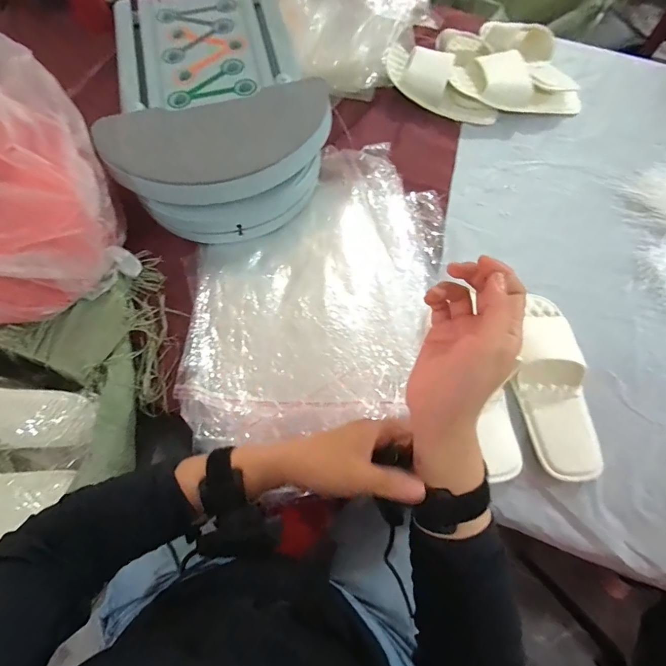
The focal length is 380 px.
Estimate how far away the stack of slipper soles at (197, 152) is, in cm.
55.2
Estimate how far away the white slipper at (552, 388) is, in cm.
50.8
